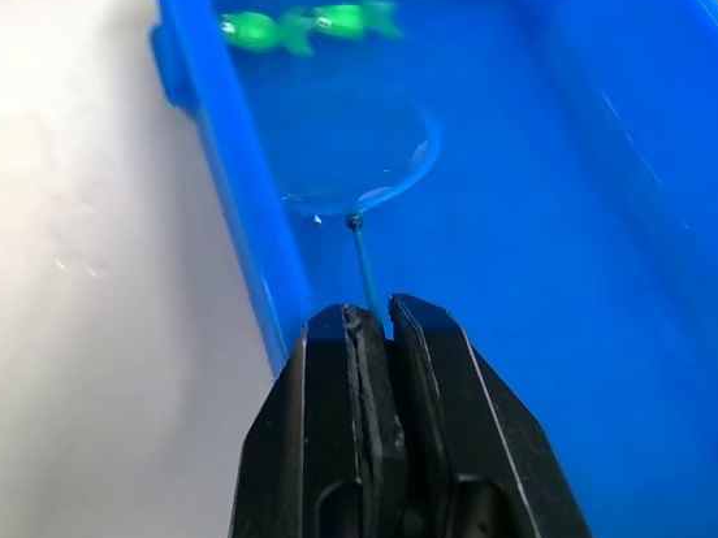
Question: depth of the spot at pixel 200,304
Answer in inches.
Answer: 6.7 inches, roughly.

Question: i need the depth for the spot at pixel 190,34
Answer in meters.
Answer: That's 0.132 meters.

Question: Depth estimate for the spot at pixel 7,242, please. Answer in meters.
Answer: Maybe 0.167 meters.

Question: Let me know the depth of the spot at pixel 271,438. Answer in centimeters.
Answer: 6.1 centimeters or so.

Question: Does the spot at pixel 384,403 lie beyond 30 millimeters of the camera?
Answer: Yep

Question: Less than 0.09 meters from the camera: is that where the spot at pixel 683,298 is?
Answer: Nope

